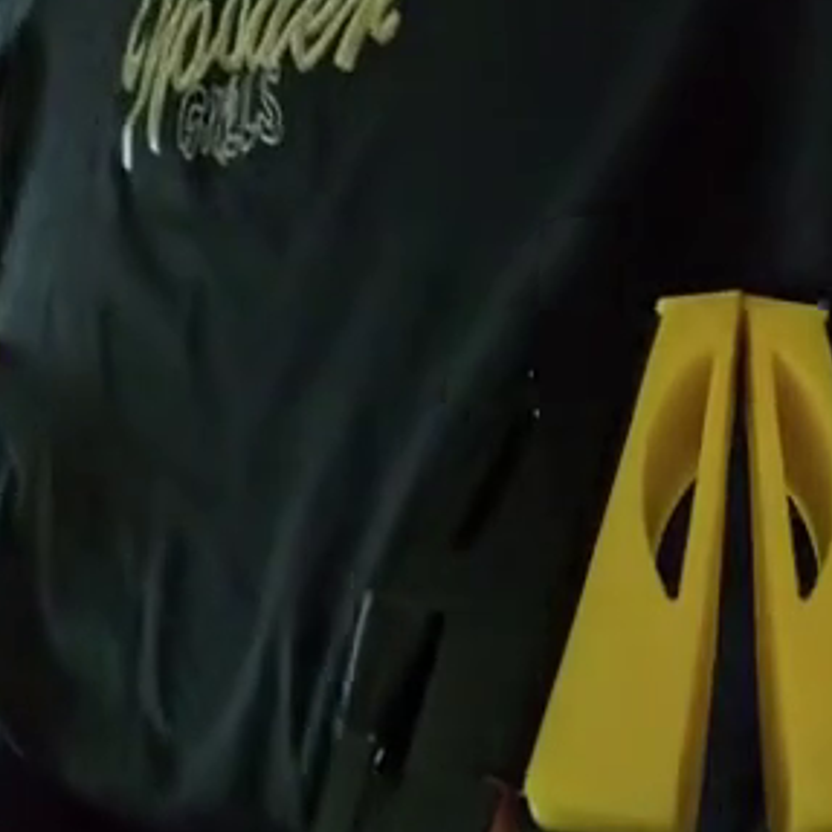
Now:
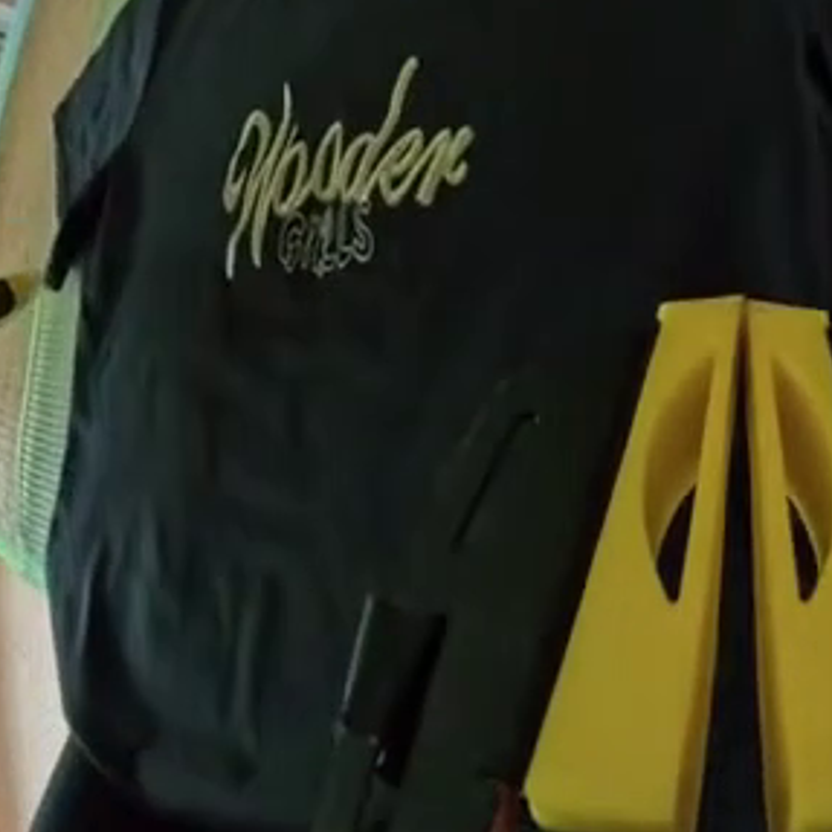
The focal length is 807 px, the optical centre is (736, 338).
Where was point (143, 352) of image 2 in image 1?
[41, 260]
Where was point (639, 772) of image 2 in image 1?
on the gripper
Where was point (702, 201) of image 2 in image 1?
[716, 58]
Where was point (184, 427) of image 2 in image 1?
[80, 349]
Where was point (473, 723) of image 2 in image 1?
on the gripper
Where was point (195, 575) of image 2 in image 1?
[97, 526]
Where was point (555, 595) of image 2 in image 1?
on the gripper
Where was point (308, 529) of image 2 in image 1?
[213, 479]
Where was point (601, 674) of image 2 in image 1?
on the gripper
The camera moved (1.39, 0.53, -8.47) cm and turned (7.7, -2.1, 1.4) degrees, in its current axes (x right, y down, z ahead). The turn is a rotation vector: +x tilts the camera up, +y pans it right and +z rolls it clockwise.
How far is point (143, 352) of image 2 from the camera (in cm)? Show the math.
Same point in image 1: (41, 260)
Lens distortion: too large to triangulate
Estimated depth ≈ 47.9 cm
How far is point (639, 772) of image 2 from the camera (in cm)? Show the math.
Same point in image 1: it moves with the camera, so can't triangulate
Estimated depth ≈ 6.2 cm
